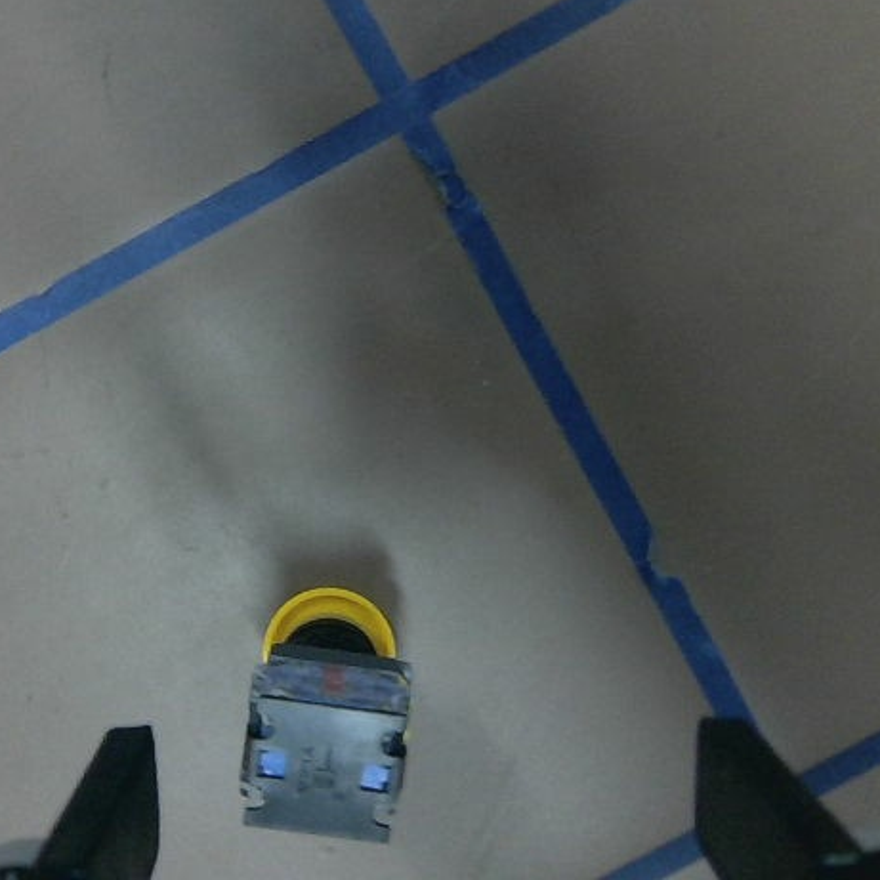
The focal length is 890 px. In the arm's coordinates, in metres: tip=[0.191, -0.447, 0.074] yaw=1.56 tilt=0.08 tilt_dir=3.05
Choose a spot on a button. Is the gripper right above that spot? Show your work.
Button: at (325, 726)
Going straight down, the gripper lands at: (406, 673)
Offset right in the image ≈ -0.018 m
Offset up in the image ≈ -0.007 m
Image right, in the arm's axes = (cos(yaw), sin(yaw)) = (cos(1.56), sin(1.56)) = (0.011, 1.000)
Image up, in the arm's axes = (-sin(yaw), cos(yaw)) = (-1.000, 0.011)
Move = offset right × image right + offset up × image up = -0.018 × (0.011, 1.000) + (-0.007) × (-1.000, 0.011) = (0.007, -0.018) m
Goal = tip + move = (0.191, -0.447) + (0.007, -0.018) = (0.198, -0.465) m
Distance to move = √(0.007² + (-0.018)²) = 0.019 m
Lined up (within 0.02 m)? 0.019 < 0.02, so yes
